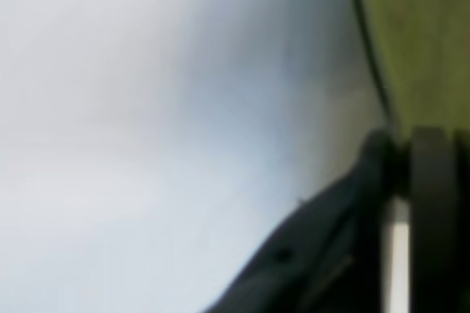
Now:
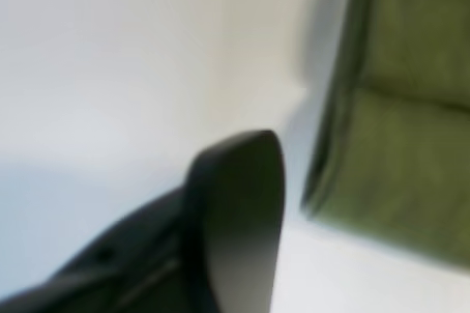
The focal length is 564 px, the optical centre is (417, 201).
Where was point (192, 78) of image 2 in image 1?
out of view
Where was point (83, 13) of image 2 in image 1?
out of view
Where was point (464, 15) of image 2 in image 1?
out of view
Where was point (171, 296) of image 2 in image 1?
on the gripper
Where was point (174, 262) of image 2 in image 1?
on the gripper
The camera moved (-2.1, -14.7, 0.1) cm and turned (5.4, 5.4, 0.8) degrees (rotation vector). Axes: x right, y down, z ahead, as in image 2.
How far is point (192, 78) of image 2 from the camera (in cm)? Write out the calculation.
In image 1: out of view, so can't triangulate
Depth by eye ≈ 16.2 cm
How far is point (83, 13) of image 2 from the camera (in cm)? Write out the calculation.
In image 1: out of view, so can't triangulate
Depth by eye ≈ 15.6 cm
